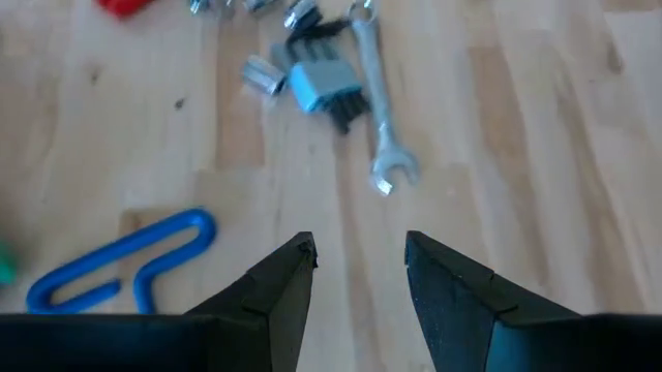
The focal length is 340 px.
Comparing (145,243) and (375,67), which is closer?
(145,243)

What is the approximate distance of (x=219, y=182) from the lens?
0.204 metres

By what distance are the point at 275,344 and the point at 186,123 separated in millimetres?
187

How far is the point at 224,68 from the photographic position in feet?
0.741

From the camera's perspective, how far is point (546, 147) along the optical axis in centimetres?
22.2

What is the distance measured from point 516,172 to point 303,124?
0.465 feet

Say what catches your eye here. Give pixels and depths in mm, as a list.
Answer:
- blue-handled hex key [100,295]: 179 mm

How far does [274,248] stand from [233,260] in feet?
0.080

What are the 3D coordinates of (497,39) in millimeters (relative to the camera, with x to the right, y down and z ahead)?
(120, -110, 244)

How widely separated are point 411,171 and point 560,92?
5.04 inches

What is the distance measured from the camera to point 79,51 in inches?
8.83

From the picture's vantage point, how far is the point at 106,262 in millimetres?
185

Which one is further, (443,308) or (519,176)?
(519,176)

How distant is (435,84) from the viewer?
0.231m

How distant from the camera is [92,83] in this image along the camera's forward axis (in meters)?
0.218

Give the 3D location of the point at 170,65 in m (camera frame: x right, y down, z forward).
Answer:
(-0.110, -0.083, 0.224)

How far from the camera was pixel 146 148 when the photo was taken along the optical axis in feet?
0.681

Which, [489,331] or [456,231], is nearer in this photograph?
[489,331]
